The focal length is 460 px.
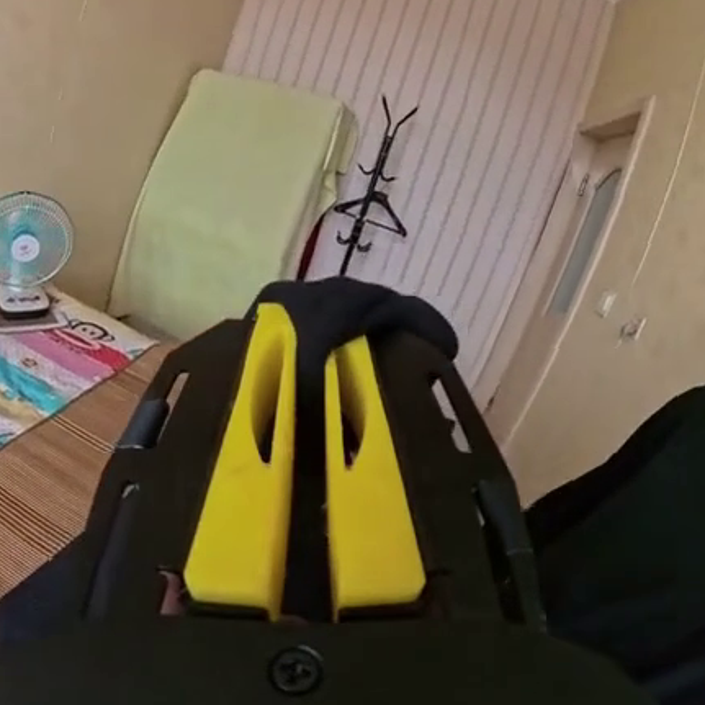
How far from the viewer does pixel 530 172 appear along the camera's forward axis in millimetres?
2387

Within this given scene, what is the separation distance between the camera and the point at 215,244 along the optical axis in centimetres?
232.2

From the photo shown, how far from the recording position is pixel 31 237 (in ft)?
4.321

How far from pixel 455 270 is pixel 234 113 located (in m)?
1.520

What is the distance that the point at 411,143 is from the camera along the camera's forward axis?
2374 millimetres

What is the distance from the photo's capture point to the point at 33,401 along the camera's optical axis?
1.140 metres

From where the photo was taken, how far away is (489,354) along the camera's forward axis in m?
2.787

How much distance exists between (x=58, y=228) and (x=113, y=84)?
2.679 ft

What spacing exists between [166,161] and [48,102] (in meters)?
0.853

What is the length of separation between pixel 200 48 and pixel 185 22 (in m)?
0.219

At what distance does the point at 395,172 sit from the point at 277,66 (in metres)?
0.914

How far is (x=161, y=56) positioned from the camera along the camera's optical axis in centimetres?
184.8

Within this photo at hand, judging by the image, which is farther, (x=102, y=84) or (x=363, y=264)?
(x=363, y=264)

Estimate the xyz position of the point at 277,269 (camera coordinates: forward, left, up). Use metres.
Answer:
(2.295, 0.381, 0.423)

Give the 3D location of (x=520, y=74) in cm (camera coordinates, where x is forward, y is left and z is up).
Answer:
(219.3, -97.0, 152.1)

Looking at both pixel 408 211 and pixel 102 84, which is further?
pixel 408 211

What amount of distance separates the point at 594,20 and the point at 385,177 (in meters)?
1.600

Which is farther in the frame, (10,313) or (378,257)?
(378,257)

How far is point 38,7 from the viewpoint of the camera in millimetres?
1097

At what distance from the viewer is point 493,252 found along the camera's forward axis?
2566mm

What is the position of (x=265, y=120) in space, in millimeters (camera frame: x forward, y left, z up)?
(2177, 441, 1205)
